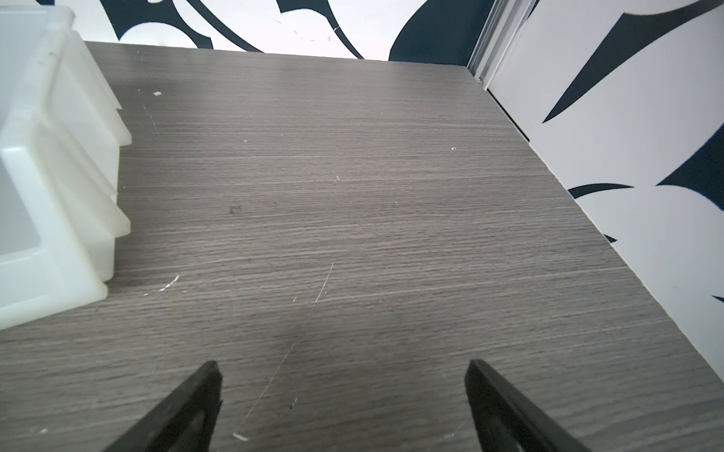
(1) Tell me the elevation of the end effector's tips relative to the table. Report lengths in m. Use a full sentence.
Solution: To bring its tips level with the table, the hand must descend 0.046 meters.
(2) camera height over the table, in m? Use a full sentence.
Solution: The lens's height over the table is 0.151 meters.
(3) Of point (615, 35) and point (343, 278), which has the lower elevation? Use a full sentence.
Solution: The one that's lower is point (343, 278).
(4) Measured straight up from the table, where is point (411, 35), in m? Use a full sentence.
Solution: Measured up from the table, point (411, 35) is at 0.025 meters.
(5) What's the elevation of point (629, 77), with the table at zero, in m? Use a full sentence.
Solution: Point (629, 77) is 0.072 meters above the table.
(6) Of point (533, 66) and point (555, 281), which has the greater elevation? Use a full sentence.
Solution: The one that's higher is point (533, 66).
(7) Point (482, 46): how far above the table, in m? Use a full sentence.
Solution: Point (482, 46) is 0.022 meters above the table.
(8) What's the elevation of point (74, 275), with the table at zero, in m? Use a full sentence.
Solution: Relative to the table, the height of point (74, 275) is 0.037 meters.
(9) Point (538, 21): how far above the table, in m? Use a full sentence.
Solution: Measured up from the table, point (538, 21) is at 0.072 meters.
